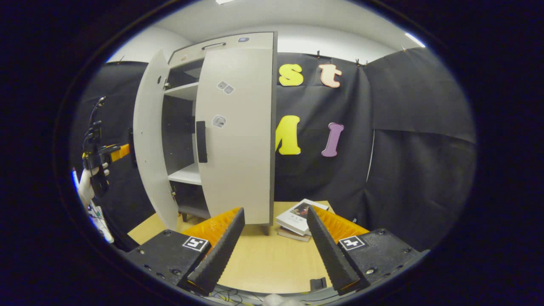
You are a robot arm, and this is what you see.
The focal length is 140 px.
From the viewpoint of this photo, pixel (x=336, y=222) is 9.9 cm away.
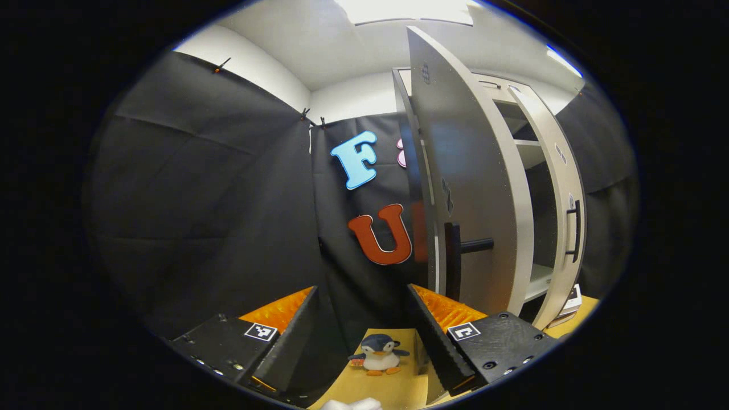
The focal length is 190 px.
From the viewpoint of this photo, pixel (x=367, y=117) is 91.7 cm away.
